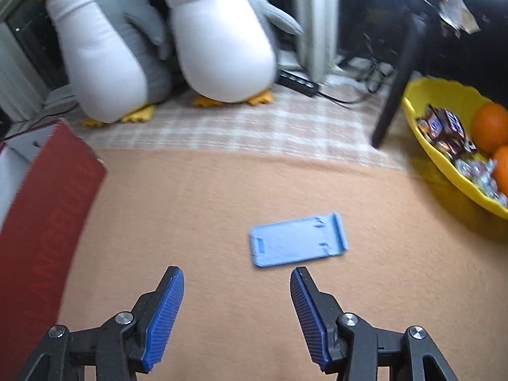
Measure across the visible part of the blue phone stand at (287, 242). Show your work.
Physical size ≈ 8.1 cm
Opposite edges: (250, 249), (344, 232)
Size in pixels = sqrt((344 - 250)^2 + (249 - 232)^2) = 96 px
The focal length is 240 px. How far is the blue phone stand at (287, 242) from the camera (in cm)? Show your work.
Depth = focal length * physical size / size in pixels = 240 * 8.1 / 96 = 20.2 cm
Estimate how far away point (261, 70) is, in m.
0.248
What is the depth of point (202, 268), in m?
0.204
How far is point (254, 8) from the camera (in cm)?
19.1
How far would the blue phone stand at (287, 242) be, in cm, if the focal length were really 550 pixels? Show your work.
Depth = focal length * physical size / size in pixels = 550 * 8.1 / 96 = 46.4 cm
